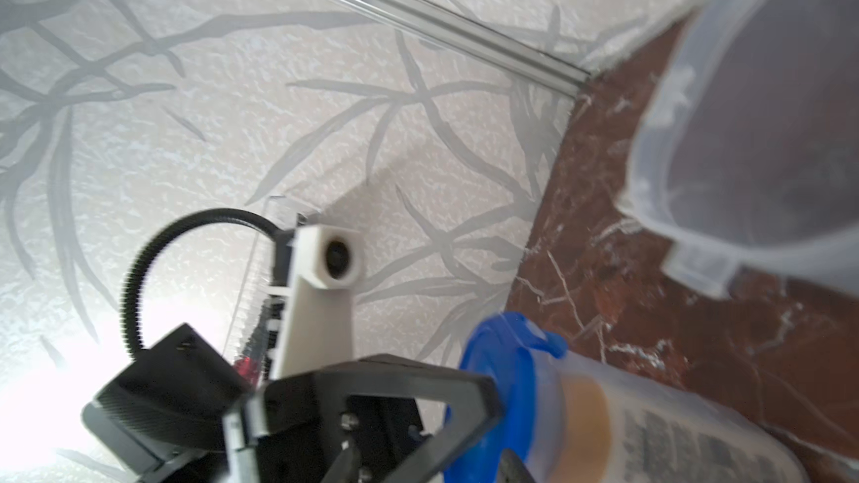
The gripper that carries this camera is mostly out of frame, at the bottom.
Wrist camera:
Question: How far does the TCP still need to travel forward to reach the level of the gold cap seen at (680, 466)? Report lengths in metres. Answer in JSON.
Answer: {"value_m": 0.024}

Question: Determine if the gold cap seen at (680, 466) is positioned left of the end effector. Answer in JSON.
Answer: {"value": false}

